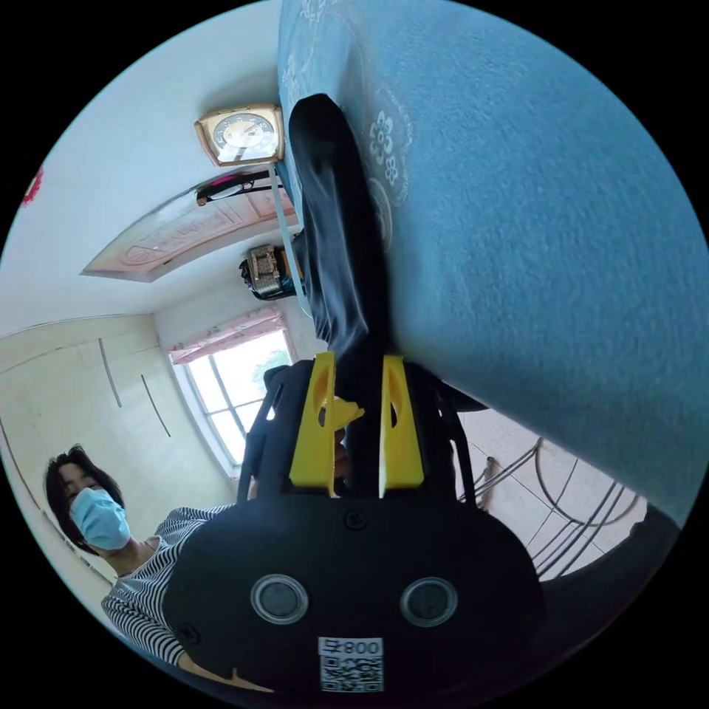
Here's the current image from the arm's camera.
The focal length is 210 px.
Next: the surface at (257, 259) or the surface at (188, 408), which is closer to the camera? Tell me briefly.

The surface at (257, 259), I think.

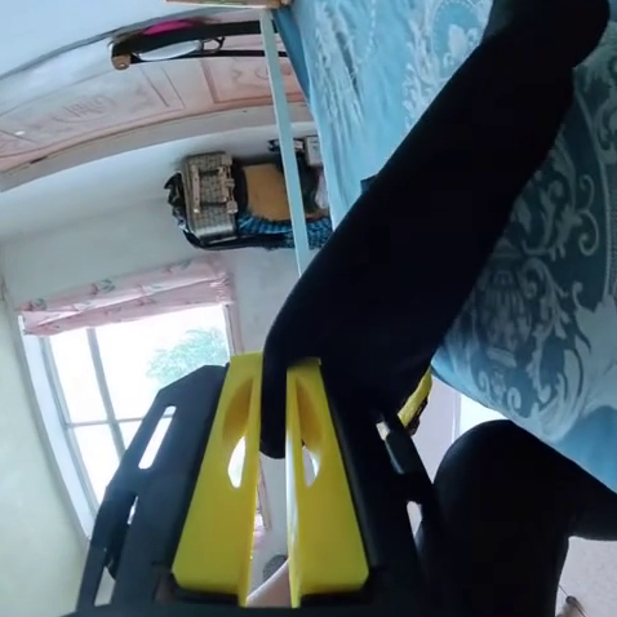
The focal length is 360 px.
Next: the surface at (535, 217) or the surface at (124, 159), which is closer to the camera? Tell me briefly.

The surface at (535, 217), I think.

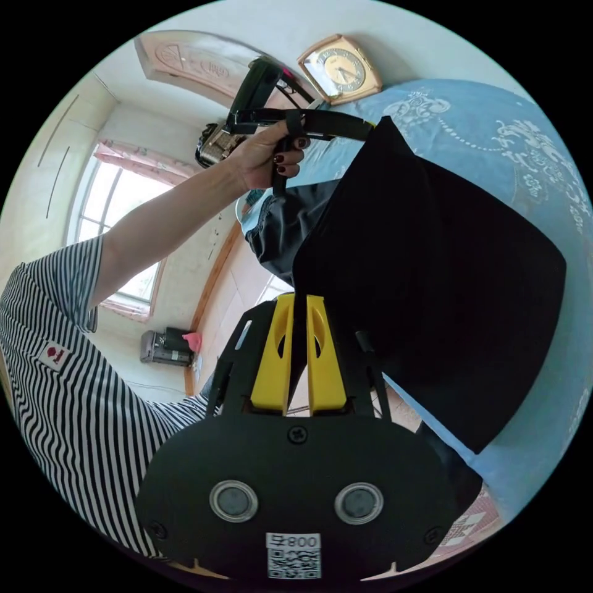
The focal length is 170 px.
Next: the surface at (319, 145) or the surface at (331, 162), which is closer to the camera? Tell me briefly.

The surface at (331, 162), I think.

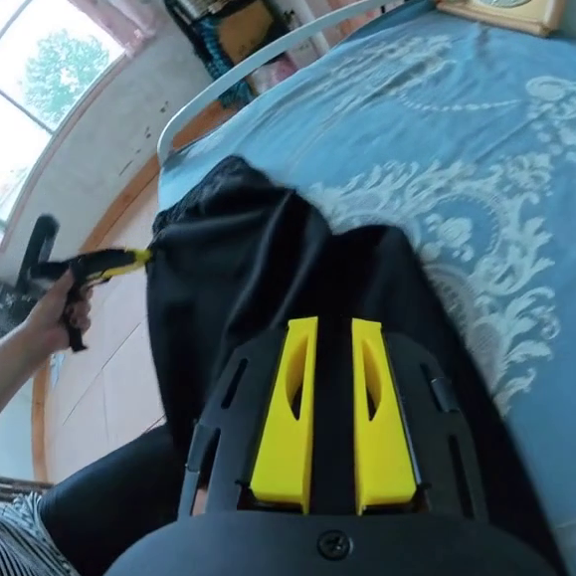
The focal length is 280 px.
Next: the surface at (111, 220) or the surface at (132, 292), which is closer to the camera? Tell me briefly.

The surface at (132, 292), I think.

